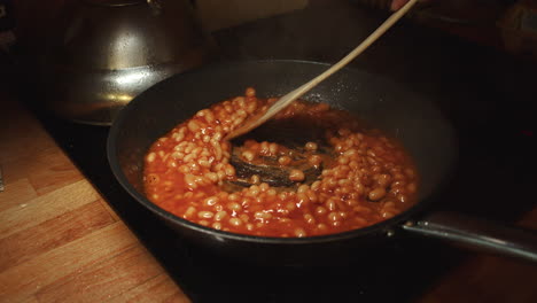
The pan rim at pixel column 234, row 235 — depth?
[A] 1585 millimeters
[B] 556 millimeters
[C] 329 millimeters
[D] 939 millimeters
[B] 556 millimeters
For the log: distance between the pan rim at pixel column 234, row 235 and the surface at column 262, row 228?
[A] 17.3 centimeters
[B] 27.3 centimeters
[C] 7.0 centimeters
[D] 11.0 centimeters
[D] 11.0 centimeters
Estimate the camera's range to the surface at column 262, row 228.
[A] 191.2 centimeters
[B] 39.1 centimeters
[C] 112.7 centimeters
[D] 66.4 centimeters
[D] 66.4 centimeters
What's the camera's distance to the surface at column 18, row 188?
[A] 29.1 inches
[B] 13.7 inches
[A] 29.1 inches
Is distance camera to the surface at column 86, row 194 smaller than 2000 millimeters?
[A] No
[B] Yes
[B] Yes
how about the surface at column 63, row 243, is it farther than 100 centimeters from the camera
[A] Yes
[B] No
[B] No
